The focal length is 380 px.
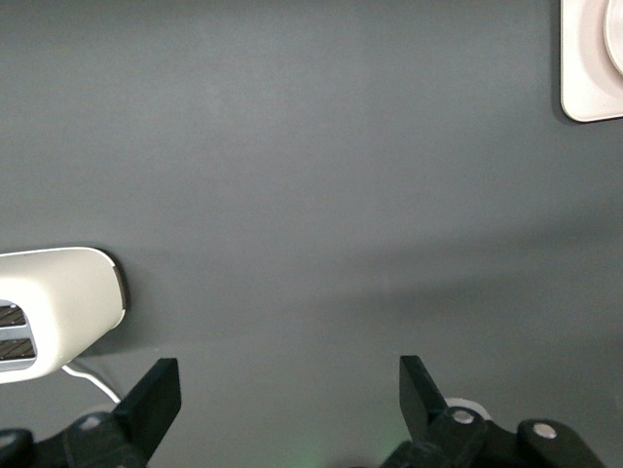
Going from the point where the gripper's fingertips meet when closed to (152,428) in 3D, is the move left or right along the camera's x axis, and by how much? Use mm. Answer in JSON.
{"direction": "left", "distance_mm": 45}

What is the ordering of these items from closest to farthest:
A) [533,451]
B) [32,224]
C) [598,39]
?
1. [533,451]
2. [598,39]
3. [32,224]

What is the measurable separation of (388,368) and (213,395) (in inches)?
11.59

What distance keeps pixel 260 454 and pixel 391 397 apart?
250mm

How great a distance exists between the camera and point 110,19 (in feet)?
1.665

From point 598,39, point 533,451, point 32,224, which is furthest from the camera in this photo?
point 32,224

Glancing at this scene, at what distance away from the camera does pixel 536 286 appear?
57.9cm

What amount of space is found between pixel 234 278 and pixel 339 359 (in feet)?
0.700

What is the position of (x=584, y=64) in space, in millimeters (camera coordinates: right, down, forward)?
(368, -236, 509)

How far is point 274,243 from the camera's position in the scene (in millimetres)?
571

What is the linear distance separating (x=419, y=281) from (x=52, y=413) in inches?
25.77

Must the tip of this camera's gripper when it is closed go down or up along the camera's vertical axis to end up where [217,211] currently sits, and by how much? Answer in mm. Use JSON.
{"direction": "up", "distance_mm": 103}

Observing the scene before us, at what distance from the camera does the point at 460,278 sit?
0.579 metres

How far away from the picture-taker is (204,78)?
52.2cm

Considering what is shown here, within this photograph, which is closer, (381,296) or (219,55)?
(219,55)

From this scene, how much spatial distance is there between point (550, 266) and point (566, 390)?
218mm

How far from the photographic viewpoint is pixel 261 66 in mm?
518

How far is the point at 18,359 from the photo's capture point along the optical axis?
0.452 metres

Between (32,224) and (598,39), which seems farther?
(32,224)

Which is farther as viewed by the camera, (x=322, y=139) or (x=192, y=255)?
(x=192, y=255)

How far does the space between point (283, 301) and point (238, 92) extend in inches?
12.42

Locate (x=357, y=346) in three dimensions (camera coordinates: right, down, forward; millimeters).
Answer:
(69, 174, 605)

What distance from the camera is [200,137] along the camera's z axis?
53.9cm

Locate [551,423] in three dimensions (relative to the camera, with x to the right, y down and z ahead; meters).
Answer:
(0.063, 0.050, 0.100)

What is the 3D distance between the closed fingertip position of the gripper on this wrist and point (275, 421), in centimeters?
53.6

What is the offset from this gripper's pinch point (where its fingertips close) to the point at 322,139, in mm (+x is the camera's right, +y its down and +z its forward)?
(22, -202, 374)

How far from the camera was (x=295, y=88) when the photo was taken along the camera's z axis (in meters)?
0.524
